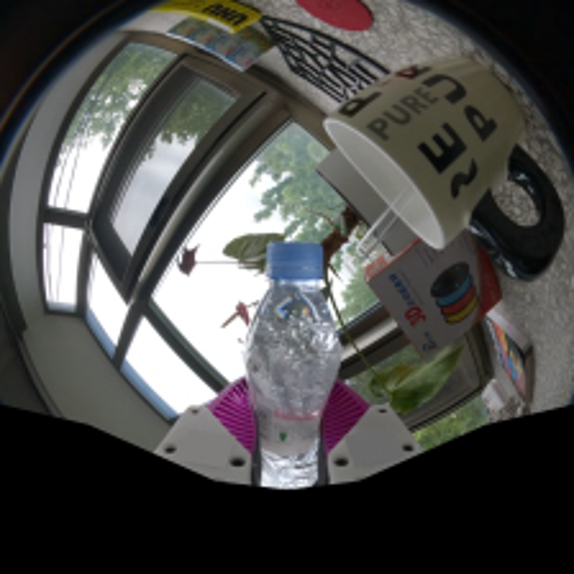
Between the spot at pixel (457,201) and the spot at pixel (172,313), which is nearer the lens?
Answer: the spot at pixel (457,201)
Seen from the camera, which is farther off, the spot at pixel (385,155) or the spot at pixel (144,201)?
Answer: the spot at pixel (144,201)
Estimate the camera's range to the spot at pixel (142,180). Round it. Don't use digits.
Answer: seventy-six centimetres
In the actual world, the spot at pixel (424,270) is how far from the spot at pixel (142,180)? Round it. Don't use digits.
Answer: one hundred seven centimetres
